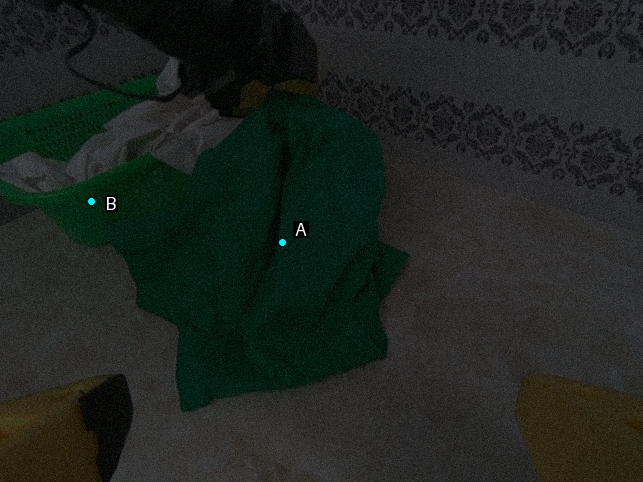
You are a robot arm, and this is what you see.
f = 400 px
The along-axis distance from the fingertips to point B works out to 0.33 m.
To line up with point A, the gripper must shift left.
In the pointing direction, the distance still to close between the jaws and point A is 0.22 m.
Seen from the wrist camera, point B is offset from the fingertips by 0.24 m left.
